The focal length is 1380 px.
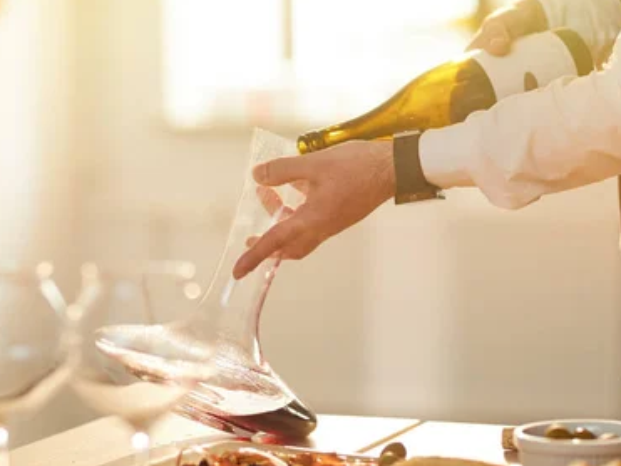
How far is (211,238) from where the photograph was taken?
13.0 ft

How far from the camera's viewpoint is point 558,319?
3706mm

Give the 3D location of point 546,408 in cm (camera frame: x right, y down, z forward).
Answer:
(64, 47, 374)

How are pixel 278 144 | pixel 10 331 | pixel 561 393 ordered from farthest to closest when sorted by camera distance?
1. pixel 561 393
2. pixel 278 144
3. pixel 10 331

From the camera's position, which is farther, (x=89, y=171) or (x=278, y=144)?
(x=89, y=171)

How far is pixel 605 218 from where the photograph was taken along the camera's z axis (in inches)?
144

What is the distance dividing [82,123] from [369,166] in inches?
105

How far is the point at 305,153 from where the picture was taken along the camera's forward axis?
61.2 inches

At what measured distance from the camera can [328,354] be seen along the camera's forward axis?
3925mm

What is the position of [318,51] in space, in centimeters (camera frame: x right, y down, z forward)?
(2, -52, 399)

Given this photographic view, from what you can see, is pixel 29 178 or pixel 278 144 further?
pixel 29 178

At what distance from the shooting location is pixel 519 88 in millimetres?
1702

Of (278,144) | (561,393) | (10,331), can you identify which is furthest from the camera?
(561,393)

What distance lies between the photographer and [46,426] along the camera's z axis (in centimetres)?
392

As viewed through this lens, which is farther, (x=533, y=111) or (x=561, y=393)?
(x=561, y=393)

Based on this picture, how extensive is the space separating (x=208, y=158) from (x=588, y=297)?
3.75 ft

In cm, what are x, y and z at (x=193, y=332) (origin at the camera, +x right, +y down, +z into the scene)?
(-8, 7, 92)

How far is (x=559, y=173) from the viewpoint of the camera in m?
1.53

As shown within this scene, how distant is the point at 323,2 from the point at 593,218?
1.00 meters

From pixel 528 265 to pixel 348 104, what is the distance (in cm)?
67

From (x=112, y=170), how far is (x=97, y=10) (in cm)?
47

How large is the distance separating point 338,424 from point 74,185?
262cm

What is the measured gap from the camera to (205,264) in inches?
158
